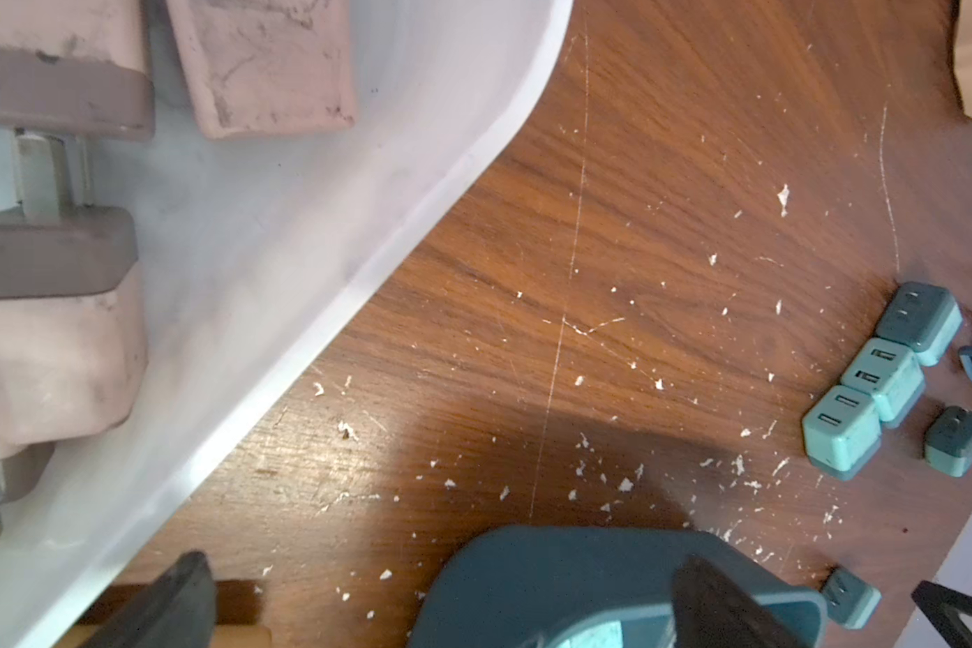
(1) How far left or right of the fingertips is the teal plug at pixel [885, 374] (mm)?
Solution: right: 296
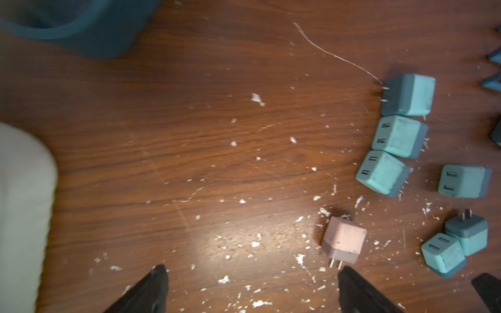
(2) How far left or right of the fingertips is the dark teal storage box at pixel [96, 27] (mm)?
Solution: left: 103
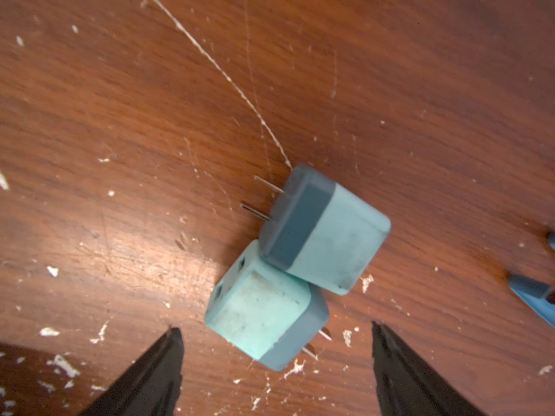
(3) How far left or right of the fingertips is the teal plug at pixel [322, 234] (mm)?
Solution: right: 23
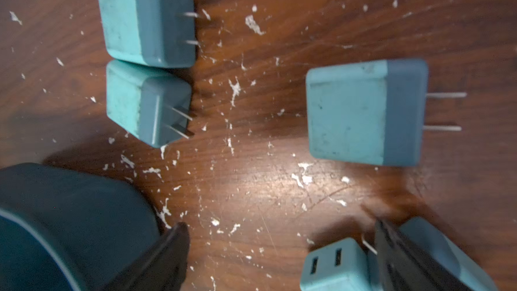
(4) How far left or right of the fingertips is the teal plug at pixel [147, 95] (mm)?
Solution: left: 76
